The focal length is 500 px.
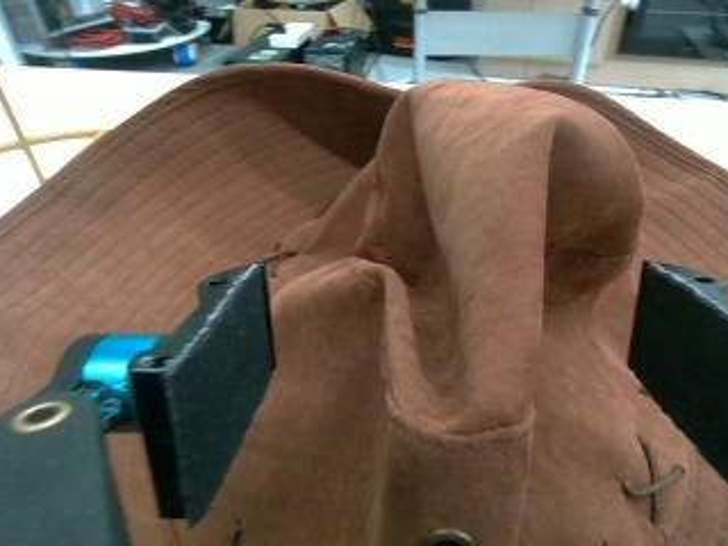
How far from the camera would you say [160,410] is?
6.6 cm

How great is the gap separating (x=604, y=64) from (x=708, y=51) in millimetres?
467

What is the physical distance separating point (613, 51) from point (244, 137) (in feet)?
8.589

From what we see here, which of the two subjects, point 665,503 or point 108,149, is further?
point 108,149

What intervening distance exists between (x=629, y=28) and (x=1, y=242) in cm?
273.9

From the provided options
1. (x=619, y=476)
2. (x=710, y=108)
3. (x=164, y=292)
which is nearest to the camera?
(x=619, y=476)

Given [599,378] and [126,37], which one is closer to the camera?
[599,378]

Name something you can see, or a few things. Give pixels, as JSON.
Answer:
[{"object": "folded crown", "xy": [465, 228]}]

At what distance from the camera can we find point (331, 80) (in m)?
0.249

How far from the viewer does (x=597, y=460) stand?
12.3 cm

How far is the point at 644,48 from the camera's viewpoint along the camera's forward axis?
2285 millimetres

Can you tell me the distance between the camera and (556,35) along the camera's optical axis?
1733mm

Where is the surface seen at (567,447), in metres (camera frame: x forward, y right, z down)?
(0.120, 0.051, 0.044)

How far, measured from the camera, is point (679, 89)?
7.541 ft

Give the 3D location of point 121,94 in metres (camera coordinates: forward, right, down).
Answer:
(0.449, -0.212, -0.157)

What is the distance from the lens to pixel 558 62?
2.282m

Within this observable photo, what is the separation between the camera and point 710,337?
0.253ft

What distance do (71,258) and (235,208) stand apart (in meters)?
0.075
